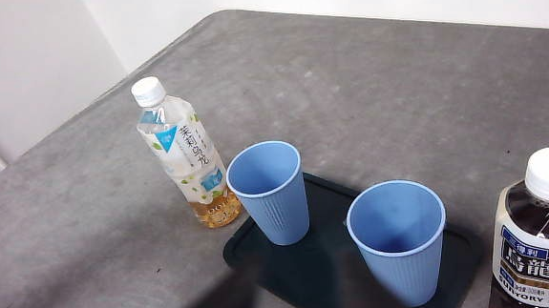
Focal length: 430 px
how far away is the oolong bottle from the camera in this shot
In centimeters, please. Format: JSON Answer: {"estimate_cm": 25.2}
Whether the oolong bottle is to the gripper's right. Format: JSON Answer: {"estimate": true}
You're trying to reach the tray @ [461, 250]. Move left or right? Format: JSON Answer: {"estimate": "right"}
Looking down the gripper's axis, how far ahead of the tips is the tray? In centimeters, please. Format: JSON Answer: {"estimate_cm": 28.3}
